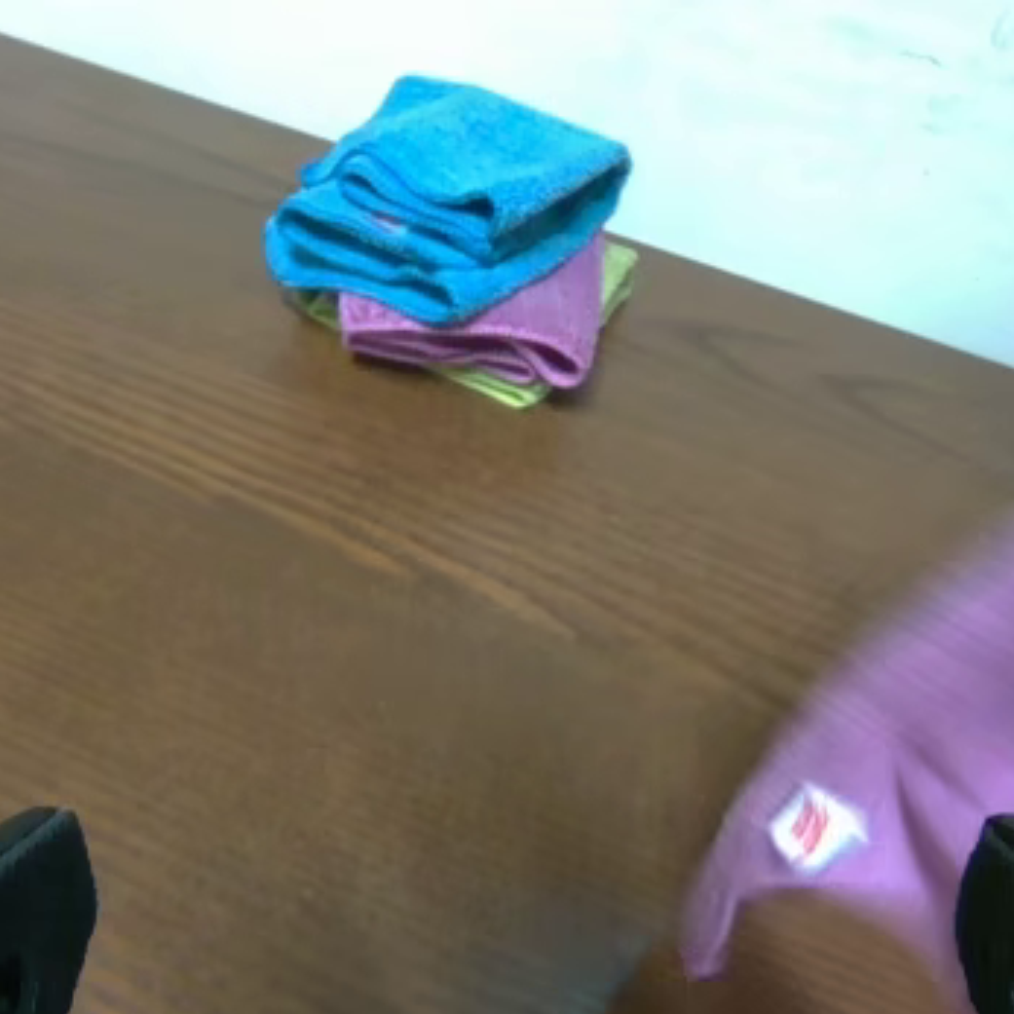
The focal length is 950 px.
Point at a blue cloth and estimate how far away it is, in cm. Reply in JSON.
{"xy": [463, 191], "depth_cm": 38.4}
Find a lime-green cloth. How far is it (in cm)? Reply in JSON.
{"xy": [314, 302], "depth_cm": 43.0}
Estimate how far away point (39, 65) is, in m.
0.61
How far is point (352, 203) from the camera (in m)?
0.38
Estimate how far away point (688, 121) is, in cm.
58.4
